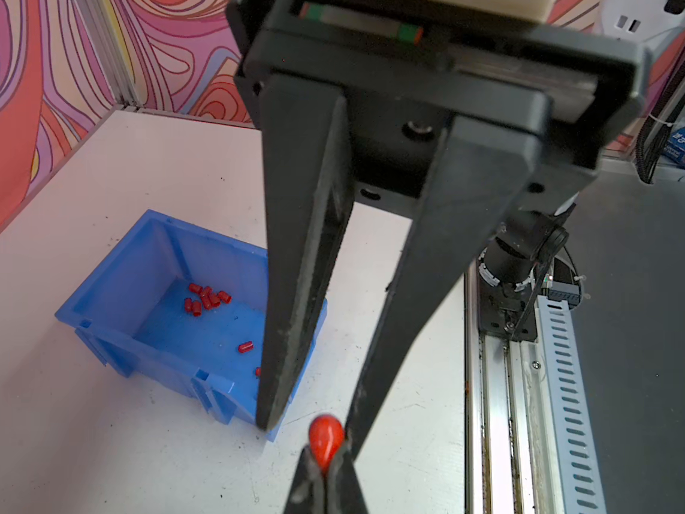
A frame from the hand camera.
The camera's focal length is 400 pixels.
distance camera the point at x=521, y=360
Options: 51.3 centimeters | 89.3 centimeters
51.3 centimeters
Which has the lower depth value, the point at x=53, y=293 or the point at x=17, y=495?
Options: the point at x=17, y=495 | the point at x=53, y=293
the point at x=17, y=495
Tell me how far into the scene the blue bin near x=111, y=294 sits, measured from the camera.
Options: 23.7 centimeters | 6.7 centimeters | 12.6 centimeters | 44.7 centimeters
44.7 centimeters
